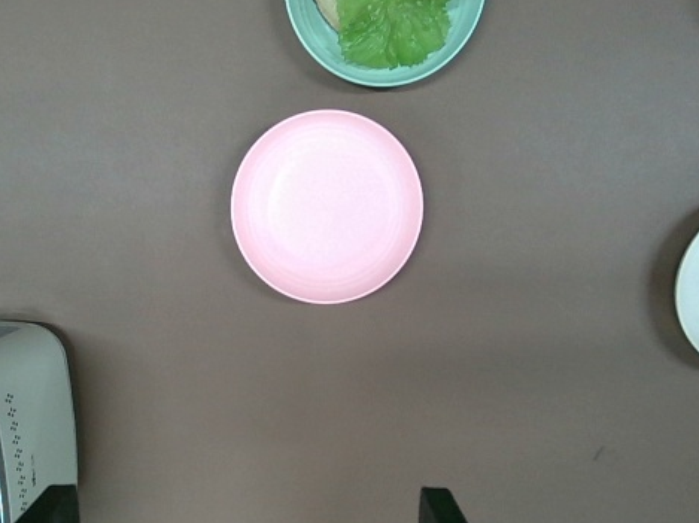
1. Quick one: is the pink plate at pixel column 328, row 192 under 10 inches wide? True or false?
true
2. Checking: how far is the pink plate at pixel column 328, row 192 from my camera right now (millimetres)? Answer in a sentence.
From the lens, the pink plate at pixel column 328, row 192 is about 619 millimetres away.
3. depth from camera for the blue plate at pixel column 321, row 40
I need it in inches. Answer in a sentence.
In this image, the depth of the blue plate at pixel column 321, row 40 is roughly 23.2 inches.
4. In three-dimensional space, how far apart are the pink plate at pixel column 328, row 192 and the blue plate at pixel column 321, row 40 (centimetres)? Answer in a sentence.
In the real scene, the pink plate at pixel column 328, row 192 and the blue plate at pixel column 321, row 40 are separated by 15.4 centimetres, point to point.
